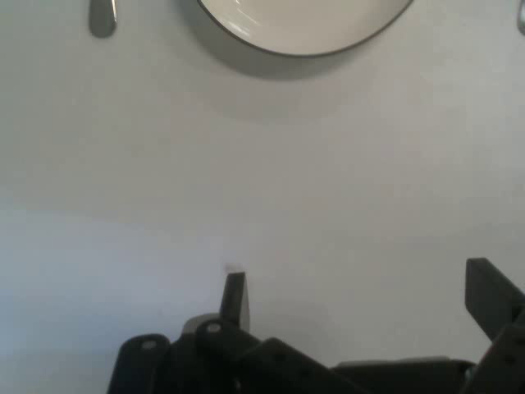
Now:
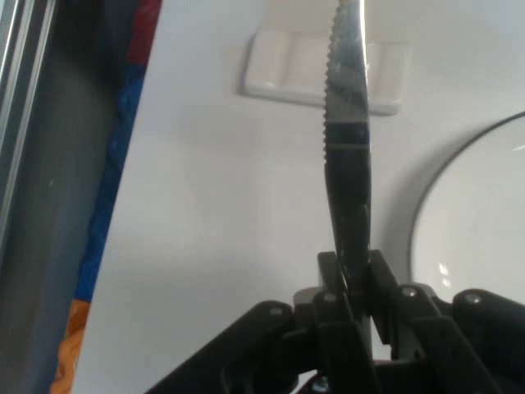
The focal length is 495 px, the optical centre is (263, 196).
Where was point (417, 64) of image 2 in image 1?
out of view
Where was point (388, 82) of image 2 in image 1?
out of view
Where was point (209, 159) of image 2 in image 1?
out of view
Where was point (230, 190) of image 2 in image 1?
out of view
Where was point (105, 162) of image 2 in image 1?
out of view
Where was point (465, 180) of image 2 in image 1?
out of view
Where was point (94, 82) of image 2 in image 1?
out of view
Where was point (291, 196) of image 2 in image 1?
out of view
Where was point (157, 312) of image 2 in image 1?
out of view
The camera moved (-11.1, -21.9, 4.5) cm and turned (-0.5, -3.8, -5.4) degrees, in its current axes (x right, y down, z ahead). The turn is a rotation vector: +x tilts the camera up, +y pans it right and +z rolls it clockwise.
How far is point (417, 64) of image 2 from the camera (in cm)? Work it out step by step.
Match in image 1: out of view, so can't triangulate
Depth by eye ≈ 33.5 cm
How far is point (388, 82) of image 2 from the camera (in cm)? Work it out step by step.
Match in image 1: out of view, so can't triangulate
Depth by eye ≈ 32.3 cm
